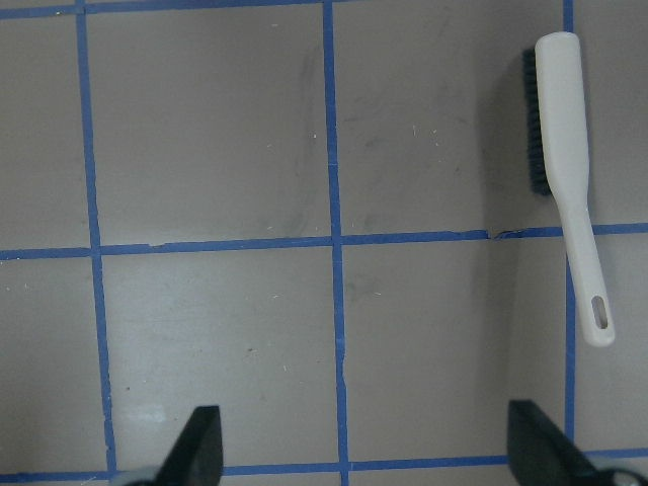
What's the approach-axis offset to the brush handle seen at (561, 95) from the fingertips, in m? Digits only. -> 0.278
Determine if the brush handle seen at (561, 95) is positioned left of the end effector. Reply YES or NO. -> NO
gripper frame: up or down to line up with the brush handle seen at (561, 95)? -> up
